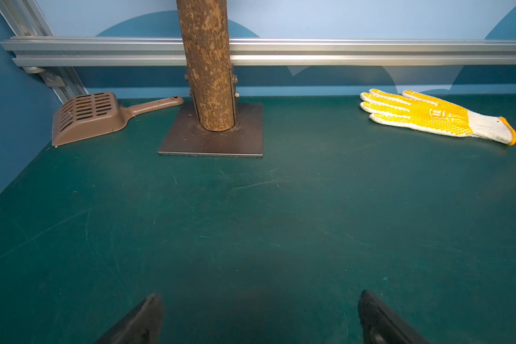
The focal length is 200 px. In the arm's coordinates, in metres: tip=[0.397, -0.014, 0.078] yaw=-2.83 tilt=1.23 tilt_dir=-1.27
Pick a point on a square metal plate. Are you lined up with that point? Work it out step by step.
Square metal plate: pixel (188, 139)
Spot straight below the gripper: (259, 318)
Offset right in the image ≈ -0.103 m
Offset up in the image ≈ 0.203 m
Image right, in the arm's axes = (cos(yaw), sin(yaw)) = (cos(-2.83), sin(-2.83)) = (-0.952, -0.307)
Image up, in the arm's axes = (-sin(yaw), cos(yaw)) = (0.307, -0.952)
Move = offset right · image right + offset up · image up = -0.103 · (-0.952, -0.307) + 0.203 · (0.307, -0.952) = (0.160, -0.162) m
New position = tip + move = (0.397, -0.014) + (0.160, -0.162) = (0.557, -0.176) m
Distance to move = √(0.160² + (-0.162)²) = 0.228 m
Lined up (within 0.02 m)? 0.228 ≥ 0.02, so no
